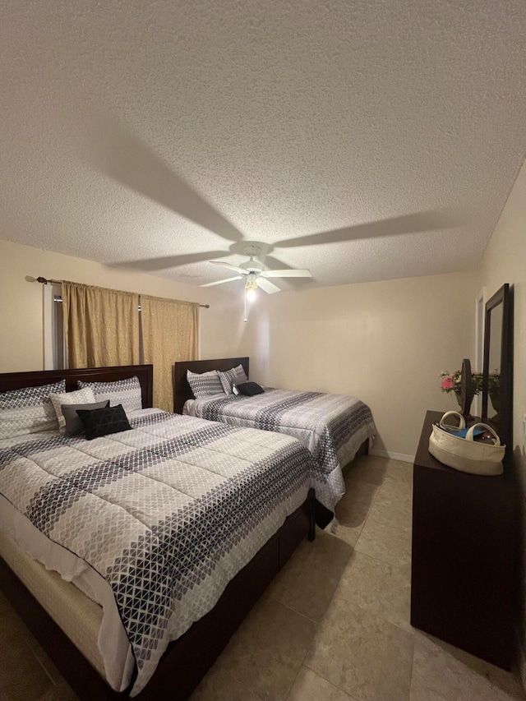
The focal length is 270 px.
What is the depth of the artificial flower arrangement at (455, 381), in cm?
226.2
